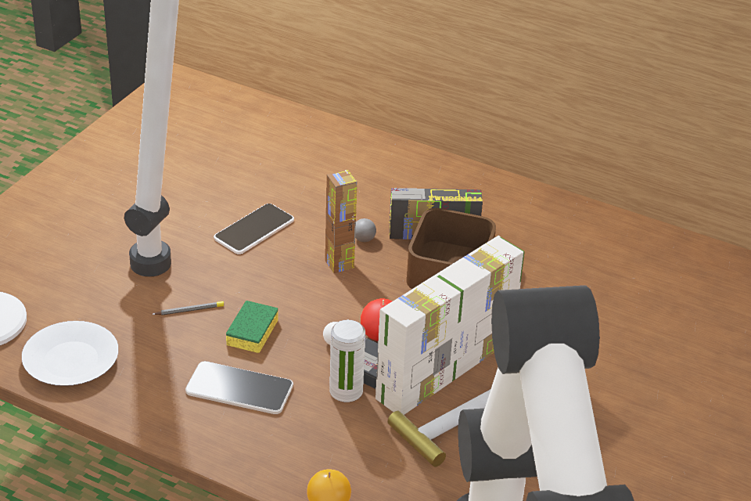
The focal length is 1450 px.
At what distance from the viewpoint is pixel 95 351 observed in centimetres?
236.8

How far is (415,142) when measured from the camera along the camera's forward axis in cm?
288.6

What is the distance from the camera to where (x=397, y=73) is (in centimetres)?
282.1

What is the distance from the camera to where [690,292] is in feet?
8.363

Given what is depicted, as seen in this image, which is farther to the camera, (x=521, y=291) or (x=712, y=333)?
(x=712, y=333)

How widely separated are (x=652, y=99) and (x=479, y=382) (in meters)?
0.623

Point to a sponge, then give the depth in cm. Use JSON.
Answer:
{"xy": [252, 326], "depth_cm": 239.4}

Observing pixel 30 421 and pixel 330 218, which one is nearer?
pixel 330 218

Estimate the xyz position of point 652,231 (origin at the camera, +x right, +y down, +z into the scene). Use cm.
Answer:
(51.2, -3.5, 268.5)

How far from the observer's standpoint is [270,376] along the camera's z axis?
232.9 centimetres

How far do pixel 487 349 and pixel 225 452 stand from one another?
1.545 feet

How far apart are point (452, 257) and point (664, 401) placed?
482 mm

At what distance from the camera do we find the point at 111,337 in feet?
7.791

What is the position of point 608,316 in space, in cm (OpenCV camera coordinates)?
(39.9, 11.3, 249.0)

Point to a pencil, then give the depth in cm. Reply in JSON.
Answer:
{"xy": [190, 308], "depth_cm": 245.6}

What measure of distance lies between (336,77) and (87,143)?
1.670 feet

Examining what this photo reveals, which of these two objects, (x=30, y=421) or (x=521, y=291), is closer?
(x=521, y=291)

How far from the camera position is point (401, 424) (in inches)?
87.91

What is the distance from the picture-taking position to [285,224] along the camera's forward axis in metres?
2.650
